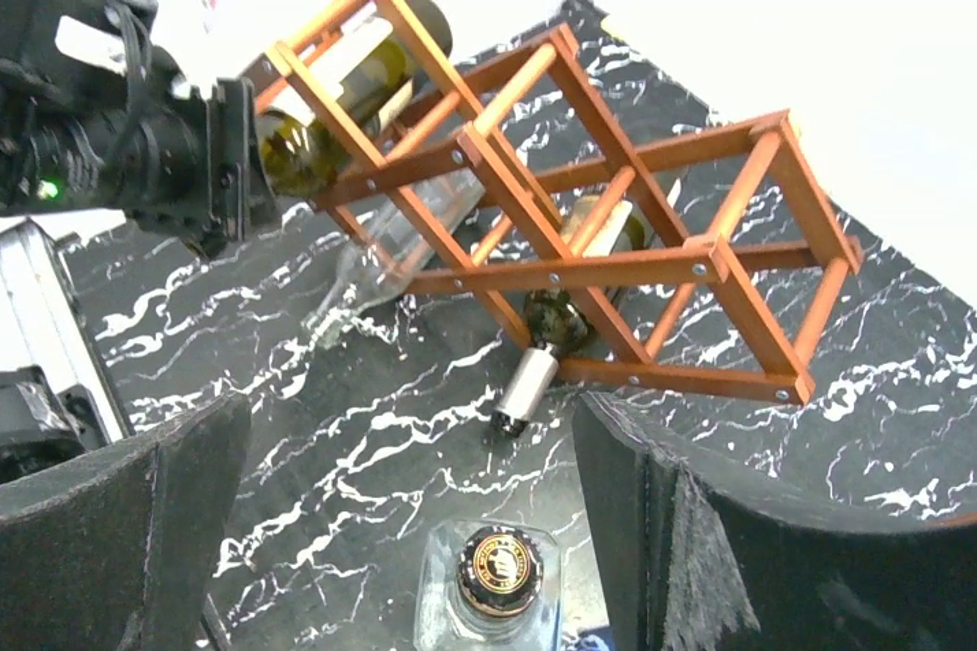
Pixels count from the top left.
Query: Switching sharp focus from the gold-topped dark cap @ column 501, row 566 to the wine bottle @ column 381, row 88, should the focus distance move nearer or farther?
Result: farther
Query: To drag the wine rack @ column 698, row 259 away from the centre of the photo, which way should it be pulled, left or right?
Result: right
Query: If the wine rack @ column 698, row 259 must end up exactly halfway across the photo, which way does it travel, left or right?
Result: left
